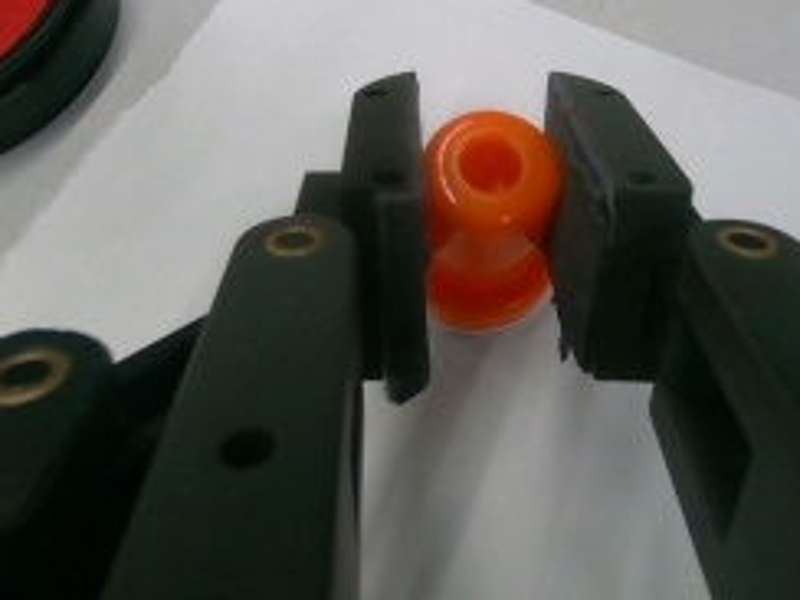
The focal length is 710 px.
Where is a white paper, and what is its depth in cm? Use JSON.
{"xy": [522, 509], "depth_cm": 10.2}
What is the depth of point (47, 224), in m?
0.121
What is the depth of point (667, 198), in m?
0.078
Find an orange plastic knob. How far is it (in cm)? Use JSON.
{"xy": [486, 155], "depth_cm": 9.9}
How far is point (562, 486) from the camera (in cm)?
10.3
